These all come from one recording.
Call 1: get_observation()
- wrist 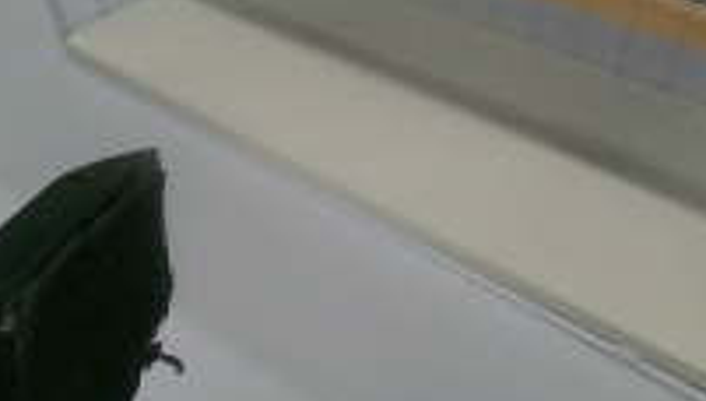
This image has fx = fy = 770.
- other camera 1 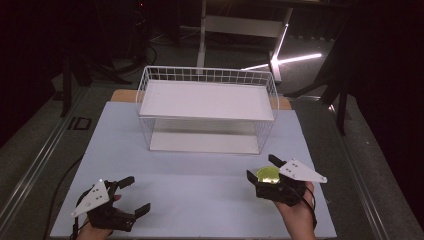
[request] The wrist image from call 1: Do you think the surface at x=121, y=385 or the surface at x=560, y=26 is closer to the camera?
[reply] the surface at x=121, y=385
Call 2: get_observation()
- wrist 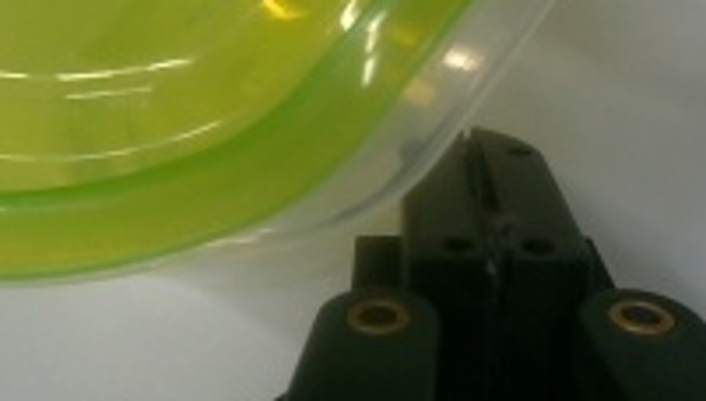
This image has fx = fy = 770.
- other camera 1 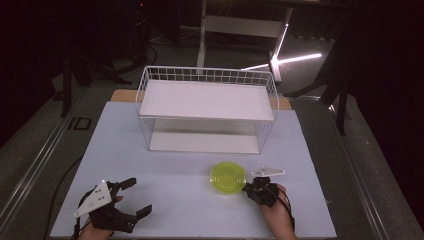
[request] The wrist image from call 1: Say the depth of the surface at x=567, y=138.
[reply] approximately 35.7 cm
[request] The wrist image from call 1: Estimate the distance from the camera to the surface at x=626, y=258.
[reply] approximately 30.2 cm
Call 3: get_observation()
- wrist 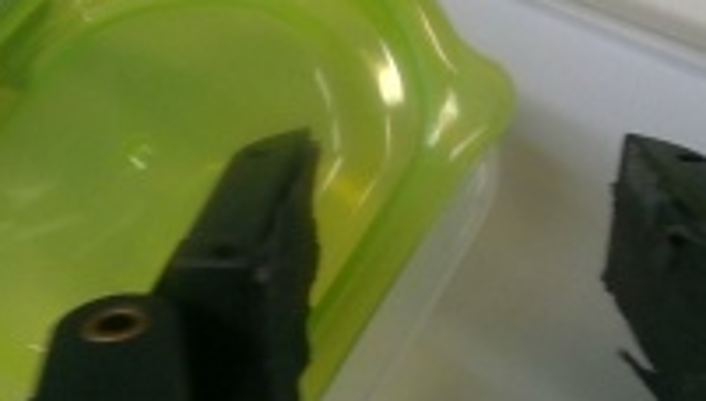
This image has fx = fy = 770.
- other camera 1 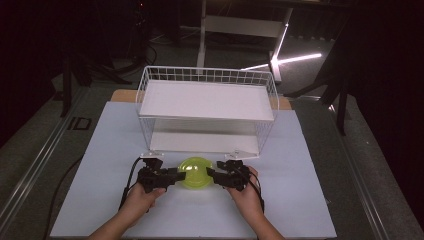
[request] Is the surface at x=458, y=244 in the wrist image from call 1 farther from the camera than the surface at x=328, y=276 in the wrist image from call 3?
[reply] yes
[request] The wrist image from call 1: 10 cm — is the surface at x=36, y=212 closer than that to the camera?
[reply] yes
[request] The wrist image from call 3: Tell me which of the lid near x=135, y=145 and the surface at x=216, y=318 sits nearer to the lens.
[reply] the surface at x=216, y=318
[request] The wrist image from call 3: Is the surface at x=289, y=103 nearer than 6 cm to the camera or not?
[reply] no
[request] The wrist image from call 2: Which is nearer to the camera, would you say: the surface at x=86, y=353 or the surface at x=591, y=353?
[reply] the surface at x=591, y=353
